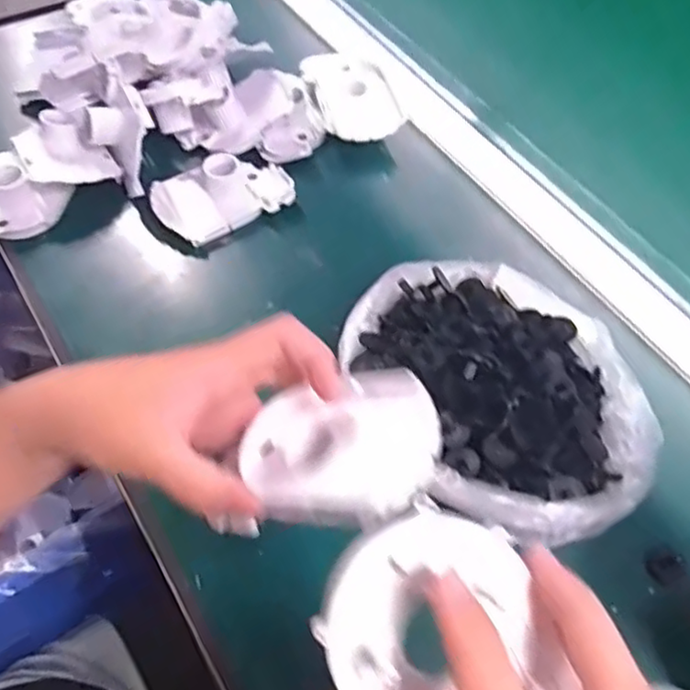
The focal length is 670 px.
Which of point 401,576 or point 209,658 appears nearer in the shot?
point 401,576

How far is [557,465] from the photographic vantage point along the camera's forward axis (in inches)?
14.69

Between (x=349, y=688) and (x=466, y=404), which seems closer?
(x=349, y=688)

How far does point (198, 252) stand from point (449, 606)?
37.4 cm

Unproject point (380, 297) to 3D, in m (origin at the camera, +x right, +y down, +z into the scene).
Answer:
(0.023, -0.031, 0.432)

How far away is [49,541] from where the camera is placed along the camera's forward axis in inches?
20.43

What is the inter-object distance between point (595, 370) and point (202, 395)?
26.0 cm

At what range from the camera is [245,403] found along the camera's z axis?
0.307 meters

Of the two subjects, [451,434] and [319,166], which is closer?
[451,434]

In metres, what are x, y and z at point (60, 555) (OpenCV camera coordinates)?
(-0.222, 0.164, 0.523)

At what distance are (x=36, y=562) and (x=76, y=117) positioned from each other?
1.127 feet

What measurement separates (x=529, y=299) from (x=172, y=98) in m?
0.311

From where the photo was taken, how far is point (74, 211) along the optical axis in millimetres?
503

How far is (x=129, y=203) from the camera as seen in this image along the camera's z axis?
52.0 centimetres

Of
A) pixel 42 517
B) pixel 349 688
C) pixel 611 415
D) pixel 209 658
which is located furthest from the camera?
pixel 42 517

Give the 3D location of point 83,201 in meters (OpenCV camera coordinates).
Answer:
(-0.197, -0.108, 0.501)

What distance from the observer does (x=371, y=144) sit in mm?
548

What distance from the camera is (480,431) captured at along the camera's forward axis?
0.368 meters

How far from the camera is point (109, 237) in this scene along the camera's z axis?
0.528m

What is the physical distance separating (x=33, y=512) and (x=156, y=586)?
183 millimetres

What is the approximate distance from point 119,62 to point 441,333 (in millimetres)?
342

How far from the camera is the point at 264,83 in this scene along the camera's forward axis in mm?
558

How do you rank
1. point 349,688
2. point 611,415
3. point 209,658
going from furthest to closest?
point 611,415 → point 209,658 → point 349,688
